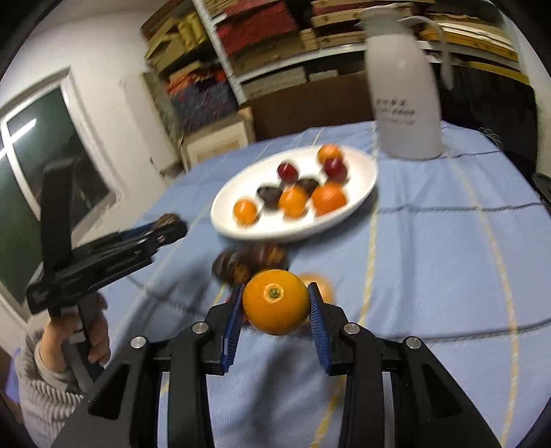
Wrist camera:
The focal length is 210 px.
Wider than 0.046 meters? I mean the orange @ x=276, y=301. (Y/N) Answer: N
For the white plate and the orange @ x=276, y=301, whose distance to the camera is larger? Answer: white plate
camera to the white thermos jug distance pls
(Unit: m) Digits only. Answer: 0.226
